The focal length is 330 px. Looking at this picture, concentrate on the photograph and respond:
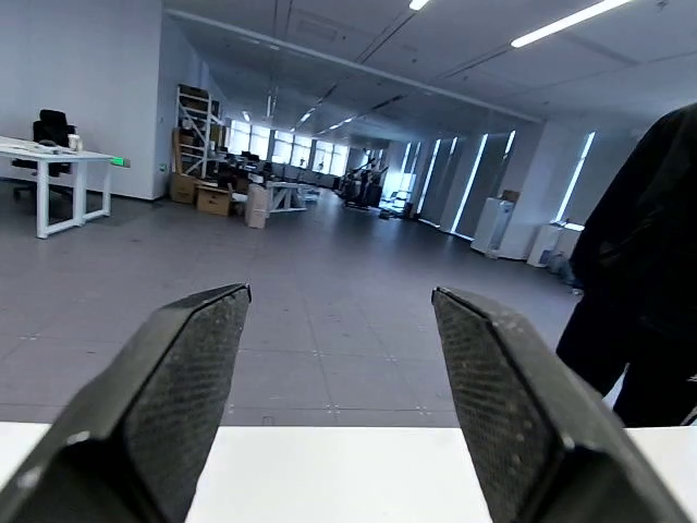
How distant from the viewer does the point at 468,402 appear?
7.5cm

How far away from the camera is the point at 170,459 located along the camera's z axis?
6.0cm

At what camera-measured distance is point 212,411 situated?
0.255ft

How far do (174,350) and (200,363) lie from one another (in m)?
0.011

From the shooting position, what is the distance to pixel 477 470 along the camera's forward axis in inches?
2.81

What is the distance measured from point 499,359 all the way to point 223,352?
65 millimetres

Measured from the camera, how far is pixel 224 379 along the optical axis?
0.281ft

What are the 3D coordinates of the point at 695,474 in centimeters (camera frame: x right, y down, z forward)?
(58.8, 33.2, 54.2)

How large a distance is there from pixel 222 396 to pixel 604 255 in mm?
1163

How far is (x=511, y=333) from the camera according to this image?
6.5 cm

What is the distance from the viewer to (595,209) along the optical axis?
1014mm

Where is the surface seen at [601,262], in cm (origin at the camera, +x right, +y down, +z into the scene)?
(73.4, -4.7, 95.7)

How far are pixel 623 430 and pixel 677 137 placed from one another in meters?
1.217

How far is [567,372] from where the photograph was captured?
0.058m

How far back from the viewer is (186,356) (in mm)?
66

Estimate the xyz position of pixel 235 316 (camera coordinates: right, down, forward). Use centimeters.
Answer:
(-3.1, 1.1, 9.2)
